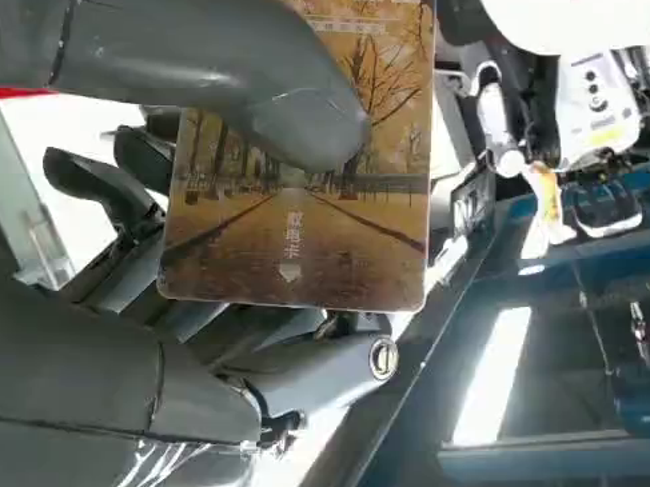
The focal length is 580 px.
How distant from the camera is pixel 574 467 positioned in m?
2.258

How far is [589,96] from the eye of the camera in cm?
176.7

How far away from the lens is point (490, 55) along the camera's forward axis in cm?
181.3

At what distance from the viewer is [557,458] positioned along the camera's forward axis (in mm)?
2279

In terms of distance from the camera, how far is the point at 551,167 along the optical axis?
1871 millimetres

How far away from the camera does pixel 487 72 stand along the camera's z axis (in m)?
1.824

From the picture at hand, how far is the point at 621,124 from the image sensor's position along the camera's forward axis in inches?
68.81
